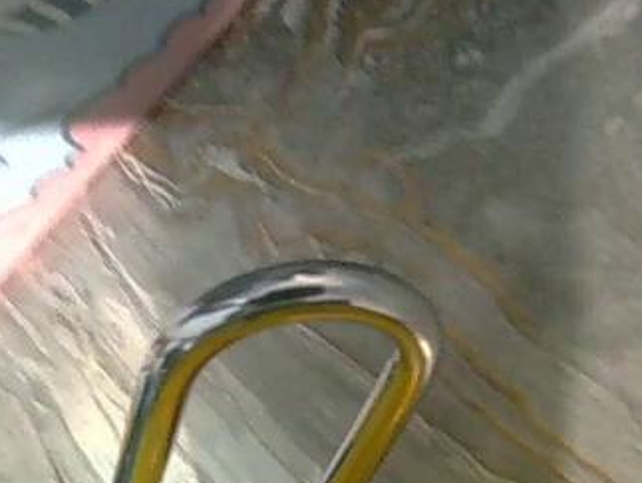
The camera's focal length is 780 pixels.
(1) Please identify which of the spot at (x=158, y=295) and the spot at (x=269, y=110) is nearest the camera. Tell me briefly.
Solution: The spot at (x=269, y=110), I think.
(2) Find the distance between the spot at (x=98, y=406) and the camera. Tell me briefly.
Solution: It's about 13.2 centimeters away.
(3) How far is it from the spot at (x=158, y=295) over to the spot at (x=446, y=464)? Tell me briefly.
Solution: It comes to 5.1 centimeters.
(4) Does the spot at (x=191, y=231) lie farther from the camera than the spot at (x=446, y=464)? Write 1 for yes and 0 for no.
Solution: 1
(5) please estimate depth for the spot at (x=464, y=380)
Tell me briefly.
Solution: Somewhere near 7.7 centimeters.
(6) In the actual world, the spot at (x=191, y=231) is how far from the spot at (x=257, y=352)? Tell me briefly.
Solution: Best guess: 1.9 centimeters.
